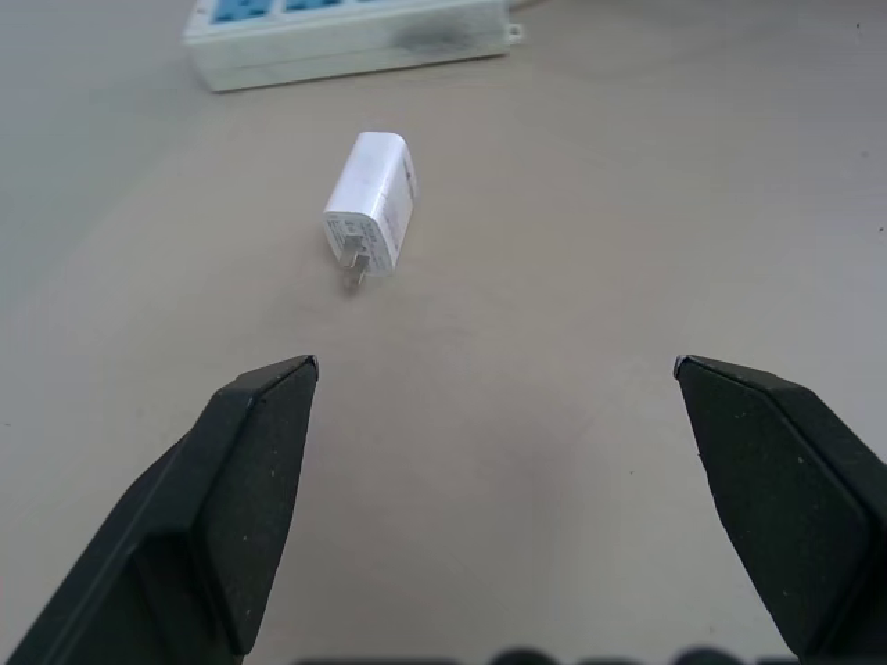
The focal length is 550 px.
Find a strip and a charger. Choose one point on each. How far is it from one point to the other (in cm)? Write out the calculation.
Strip: at (345, 36), depth ≈ 26.6 cm
Charger: at (372, 208), depth ≈ 18.4 cm
Difference in the image plane ≈ 10.7 cm
Depth difference = 26.6 − 18.4 = 8.2 cm
Straight-line distance = √(difference in the image plane² + depth difference²) = √(10.7² + 8.2²) = 13.5 cm
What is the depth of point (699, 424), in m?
0.10
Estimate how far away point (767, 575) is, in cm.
7.5
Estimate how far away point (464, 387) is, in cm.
17.2
